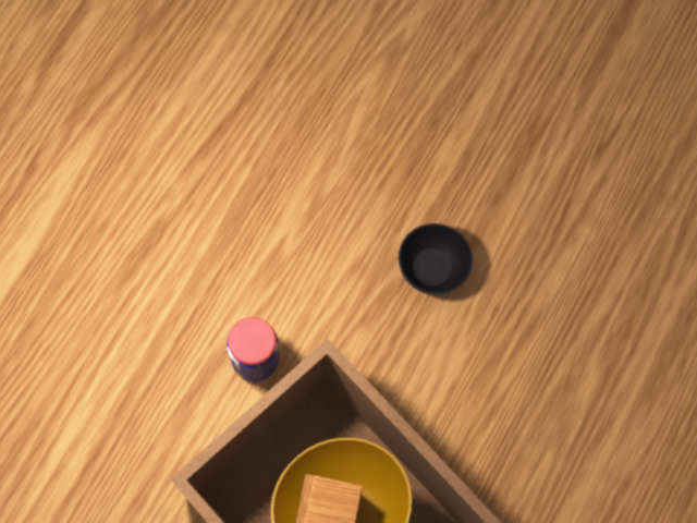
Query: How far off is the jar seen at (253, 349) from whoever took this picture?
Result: 4.4 feet.
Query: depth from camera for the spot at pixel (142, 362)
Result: 4.7 feet.
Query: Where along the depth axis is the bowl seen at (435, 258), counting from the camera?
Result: 4.9 feet.
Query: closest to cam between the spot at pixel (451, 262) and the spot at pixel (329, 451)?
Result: The spot at pixel (329, 451).
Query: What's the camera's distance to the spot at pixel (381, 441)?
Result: 4.6 feet.
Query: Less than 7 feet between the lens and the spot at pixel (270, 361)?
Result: Yes.
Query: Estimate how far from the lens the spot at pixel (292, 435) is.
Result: 4.6 feet.
